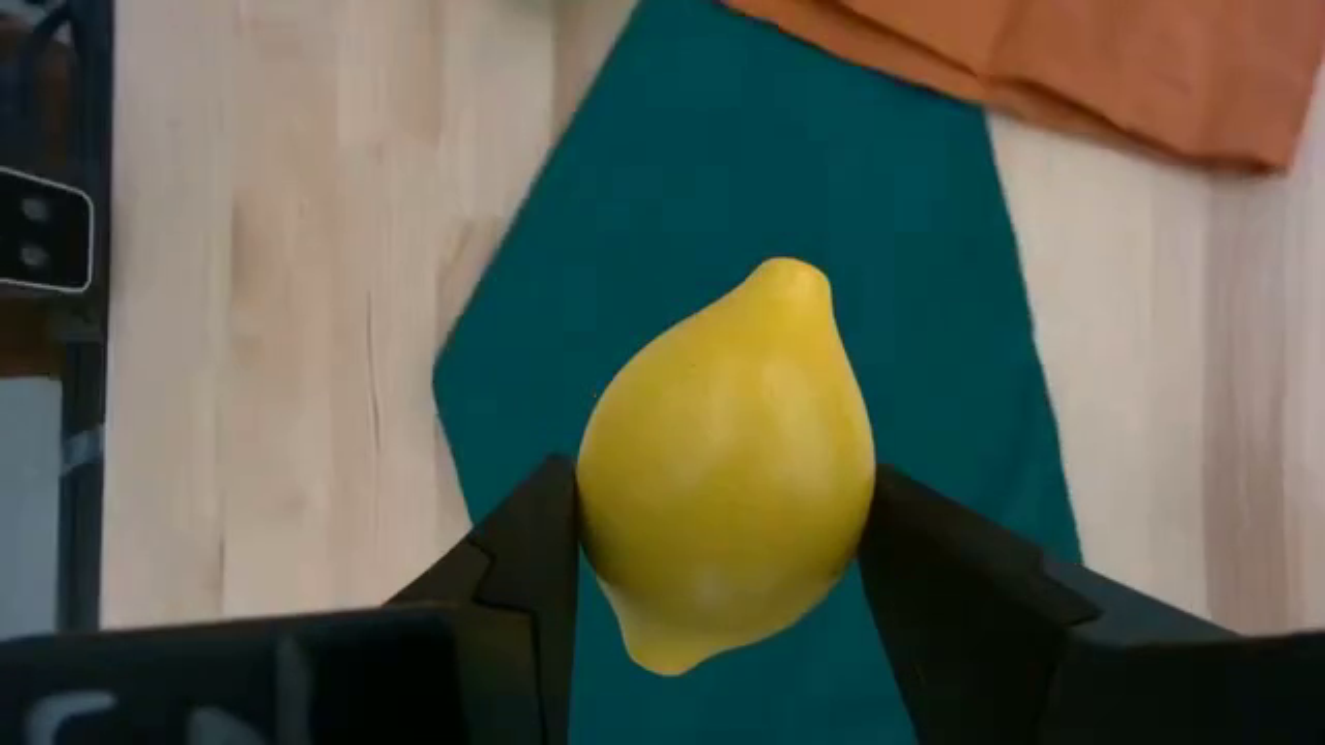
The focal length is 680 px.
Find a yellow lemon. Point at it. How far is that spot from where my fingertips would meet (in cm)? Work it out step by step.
Where the fingertips would meet: pixel (722, 492), depth ≈ 10.9 cm
Yellow lemon: pixel (723, 491), depth ≈ 8.2 cm
Forward = object depth - fingertip depth = 8.2 - 10.9 = -2.7 cm
Right of the fingertips ≈ -0.2 cm
Down from the fingertips ≈ -0.5 cm
Distance = √(forward² + right² + down²) = √((-2.7)² + (-0.2)² + (-0.5)²) = 2.8 cm
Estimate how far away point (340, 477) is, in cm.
27.7
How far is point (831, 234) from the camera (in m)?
0.26
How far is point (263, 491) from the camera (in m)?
0.28
